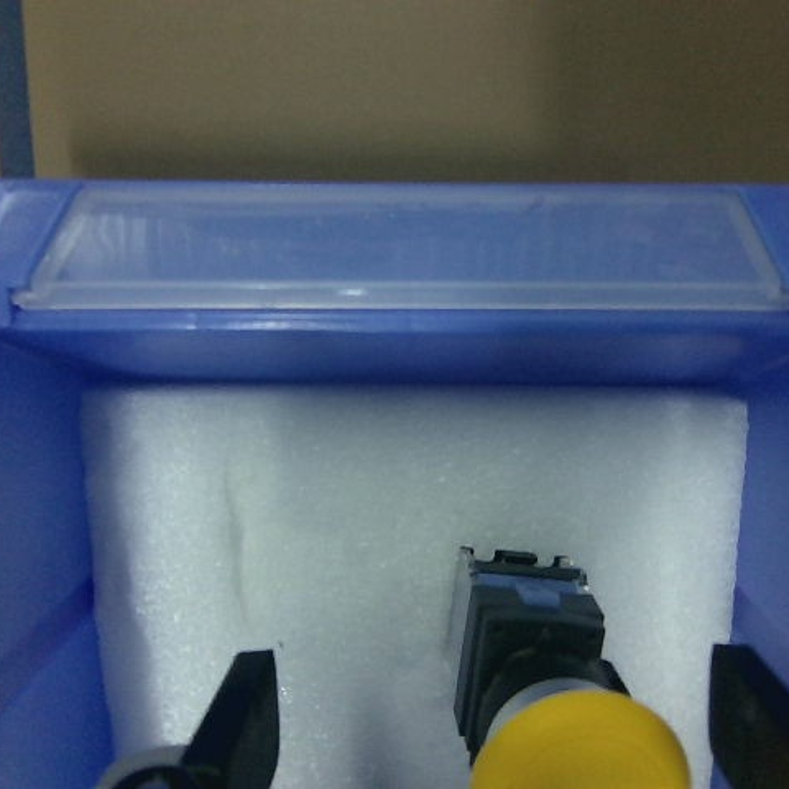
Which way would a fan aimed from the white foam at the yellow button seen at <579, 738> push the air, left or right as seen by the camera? Right
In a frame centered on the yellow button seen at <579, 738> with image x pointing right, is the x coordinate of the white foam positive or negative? Negative
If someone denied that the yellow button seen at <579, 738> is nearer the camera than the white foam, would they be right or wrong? Wrong
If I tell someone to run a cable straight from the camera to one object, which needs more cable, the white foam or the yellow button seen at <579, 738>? The white foam
